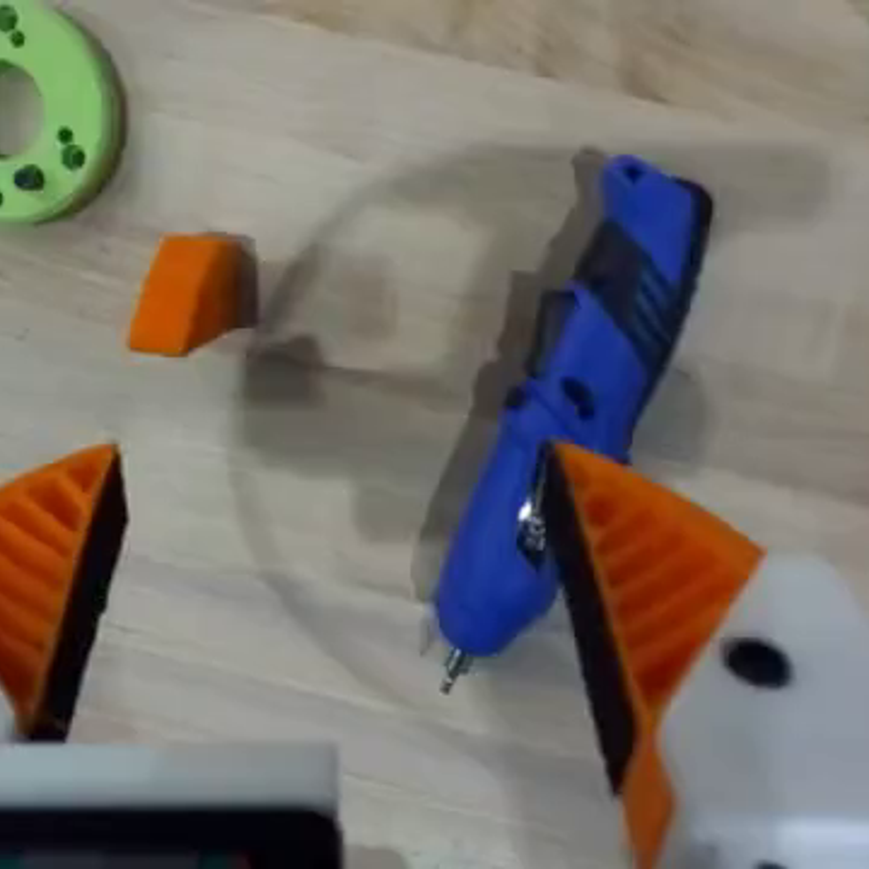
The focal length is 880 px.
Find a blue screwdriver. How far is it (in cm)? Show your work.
Location: (611, 317)
Opposite edges: (504, 410), (625, 459)
Apparent span = √((625 − 504)² + (459 − 410)²) = 131 px
True span ≈ 5.0 cm
Distance from the camera = focal length × true span / apparent span = 880 × 5.0 / 131 = 33.6 cm
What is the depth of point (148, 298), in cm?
30.2
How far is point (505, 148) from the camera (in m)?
0.355
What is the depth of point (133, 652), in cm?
41.3
